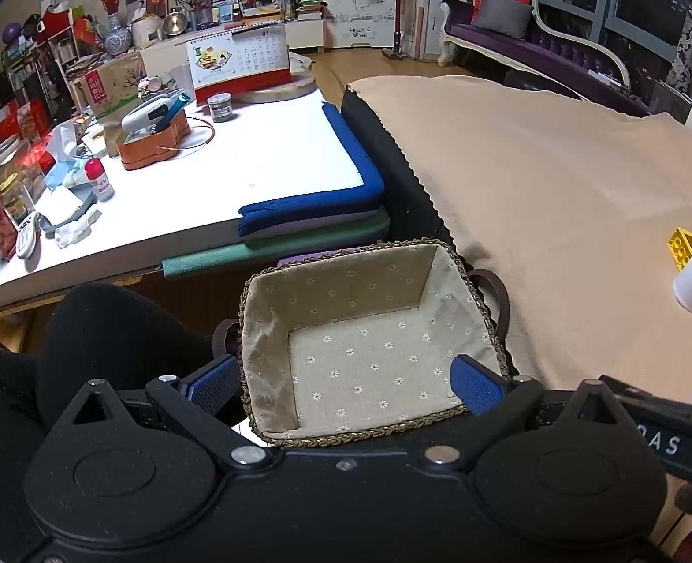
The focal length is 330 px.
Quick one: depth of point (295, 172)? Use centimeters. 50.7 cm.
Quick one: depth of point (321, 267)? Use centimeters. 34.9 cm.
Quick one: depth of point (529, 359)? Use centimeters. 26.0 cm.
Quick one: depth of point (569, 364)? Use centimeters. 23.0 cm.
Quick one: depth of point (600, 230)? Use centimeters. 29.2 cm.
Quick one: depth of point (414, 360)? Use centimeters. 36.7 cm.
